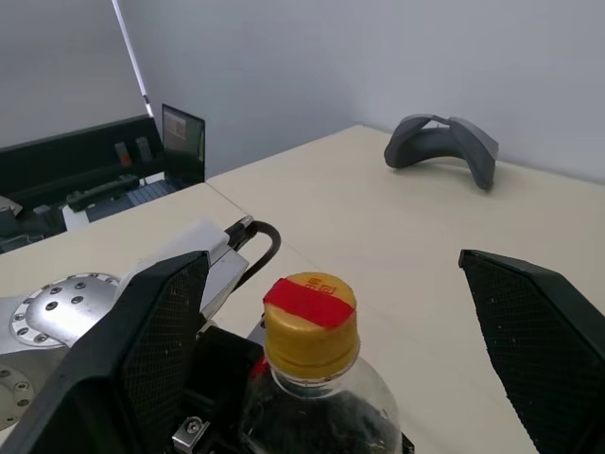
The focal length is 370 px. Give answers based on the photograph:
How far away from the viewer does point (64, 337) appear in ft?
0.57

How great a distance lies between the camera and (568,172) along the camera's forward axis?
52.4 cm

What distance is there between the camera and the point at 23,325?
180mm

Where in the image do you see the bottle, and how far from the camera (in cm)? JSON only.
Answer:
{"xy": [318, 398], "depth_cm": 10.5}

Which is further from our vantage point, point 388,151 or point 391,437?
point 388,151

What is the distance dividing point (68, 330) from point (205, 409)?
8.7 centimetres

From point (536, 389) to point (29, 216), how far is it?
1721 mm

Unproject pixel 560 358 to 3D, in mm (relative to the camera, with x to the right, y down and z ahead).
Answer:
(47, 23, 65)

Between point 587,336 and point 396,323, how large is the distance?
28.6 centimetres

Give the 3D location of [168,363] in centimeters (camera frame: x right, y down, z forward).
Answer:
(-2.5, 2.7, 7.2)

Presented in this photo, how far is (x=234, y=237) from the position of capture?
17.0 centimetres

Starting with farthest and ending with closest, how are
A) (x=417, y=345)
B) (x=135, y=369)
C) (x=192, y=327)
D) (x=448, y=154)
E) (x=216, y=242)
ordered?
(x=448, y=154), (x=417, y=345), (x=216, y=242), (x=192, y=327), (x=135, y=369)

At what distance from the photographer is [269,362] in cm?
10.9

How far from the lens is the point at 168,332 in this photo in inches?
2.85

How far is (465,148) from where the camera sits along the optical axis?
0.49m

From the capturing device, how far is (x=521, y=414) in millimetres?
76

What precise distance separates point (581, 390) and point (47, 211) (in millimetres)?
1655

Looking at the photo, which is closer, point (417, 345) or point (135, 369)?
point (135, 369)
